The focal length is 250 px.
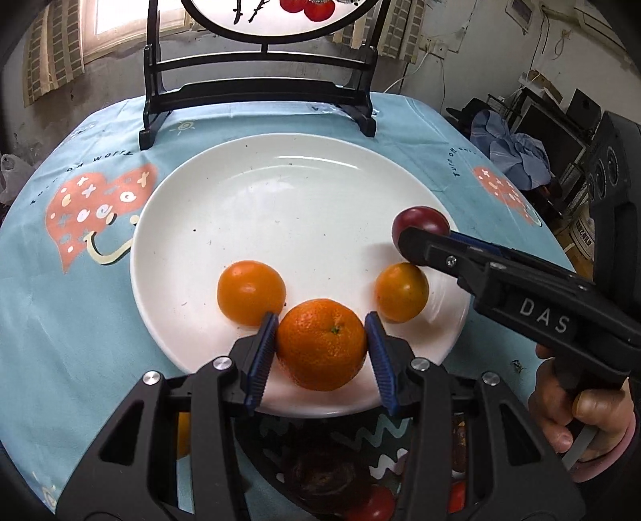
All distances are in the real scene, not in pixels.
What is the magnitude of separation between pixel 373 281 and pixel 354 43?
32.68 inches

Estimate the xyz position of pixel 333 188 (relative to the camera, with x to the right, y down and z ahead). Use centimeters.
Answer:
(1.3, -6.6, 24.1)

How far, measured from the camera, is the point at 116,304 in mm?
129

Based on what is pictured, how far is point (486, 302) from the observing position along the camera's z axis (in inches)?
2.75

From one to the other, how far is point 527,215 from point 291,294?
0.415 metres

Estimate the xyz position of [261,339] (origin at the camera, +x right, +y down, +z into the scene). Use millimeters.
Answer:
(-24, 34, 93)

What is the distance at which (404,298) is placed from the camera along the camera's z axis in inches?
5.46

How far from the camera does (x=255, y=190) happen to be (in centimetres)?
22.0

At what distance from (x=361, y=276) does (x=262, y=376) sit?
116 mm

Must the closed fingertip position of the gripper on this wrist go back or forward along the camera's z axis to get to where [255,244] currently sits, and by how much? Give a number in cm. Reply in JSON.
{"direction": "forward", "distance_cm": 5.3}

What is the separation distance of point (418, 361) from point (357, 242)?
13.5 centimetres

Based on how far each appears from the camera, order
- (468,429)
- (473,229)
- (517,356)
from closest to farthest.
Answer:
(468,429) → (517,356) → (473,229)

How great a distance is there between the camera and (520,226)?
10.92 inches

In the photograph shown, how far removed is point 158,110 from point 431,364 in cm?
42.9

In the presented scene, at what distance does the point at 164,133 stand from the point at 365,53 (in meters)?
0.342

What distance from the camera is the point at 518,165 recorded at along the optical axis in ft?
2.341

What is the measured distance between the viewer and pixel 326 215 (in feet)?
0.711

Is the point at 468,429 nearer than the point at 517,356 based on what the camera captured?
Yes

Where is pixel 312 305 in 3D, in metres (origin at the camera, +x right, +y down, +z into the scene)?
(-0.004, 0.024, 0.111)

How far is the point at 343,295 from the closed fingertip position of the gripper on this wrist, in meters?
0.043

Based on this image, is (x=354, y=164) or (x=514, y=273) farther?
(x=354, y=164)

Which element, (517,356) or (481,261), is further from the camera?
(517,356)

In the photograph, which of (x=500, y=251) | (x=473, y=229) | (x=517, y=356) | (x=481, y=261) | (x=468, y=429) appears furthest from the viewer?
(x=473, y=229)

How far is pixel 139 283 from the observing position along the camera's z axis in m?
0.116

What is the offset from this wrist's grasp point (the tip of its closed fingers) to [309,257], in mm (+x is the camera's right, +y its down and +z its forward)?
(-8, -32, 54)

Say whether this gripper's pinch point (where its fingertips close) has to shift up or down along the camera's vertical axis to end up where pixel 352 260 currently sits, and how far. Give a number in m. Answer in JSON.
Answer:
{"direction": "up", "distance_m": 0.030}

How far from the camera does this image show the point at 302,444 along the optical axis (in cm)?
11.0
